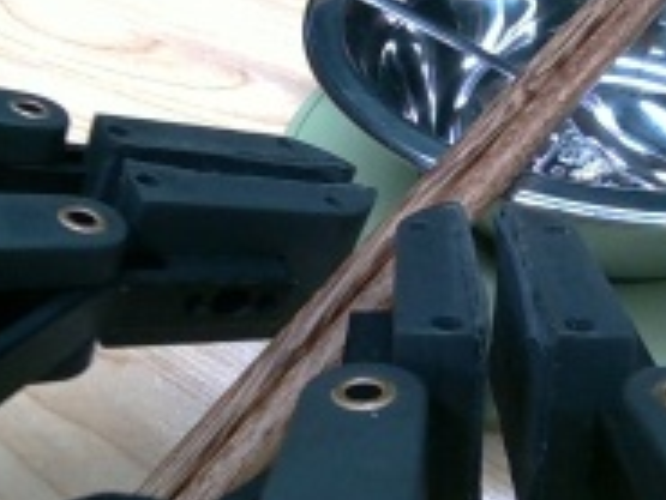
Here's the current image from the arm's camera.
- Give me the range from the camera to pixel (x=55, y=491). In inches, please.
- 6 inches or so.
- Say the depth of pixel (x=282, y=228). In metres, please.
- Close to 0.11 metres.
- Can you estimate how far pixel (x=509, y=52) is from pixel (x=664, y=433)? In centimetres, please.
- 16 centimetres
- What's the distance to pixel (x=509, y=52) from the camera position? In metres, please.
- I'd estimate 0.21 metres.
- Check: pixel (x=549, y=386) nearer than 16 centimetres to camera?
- yes
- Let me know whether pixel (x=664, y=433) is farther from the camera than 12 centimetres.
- no
